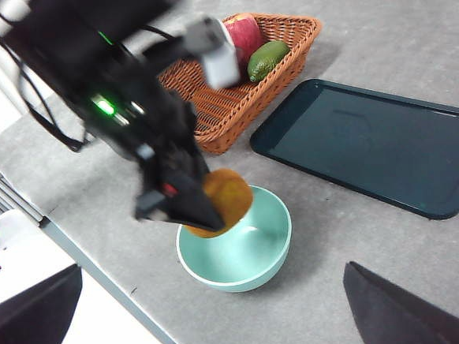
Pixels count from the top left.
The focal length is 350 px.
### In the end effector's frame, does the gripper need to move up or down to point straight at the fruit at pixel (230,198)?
down

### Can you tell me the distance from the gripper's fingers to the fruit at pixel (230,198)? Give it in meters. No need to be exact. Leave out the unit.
0.19

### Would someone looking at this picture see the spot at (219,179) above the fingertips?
yes

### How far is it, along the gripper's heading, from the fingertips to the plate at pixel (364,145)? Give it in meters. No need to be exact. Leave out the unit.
0.33

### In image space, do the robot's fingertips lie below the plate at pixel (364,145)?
yes

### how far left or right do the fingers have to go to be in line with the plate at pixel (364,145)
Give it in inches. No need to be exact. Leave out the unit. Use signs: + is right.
+7

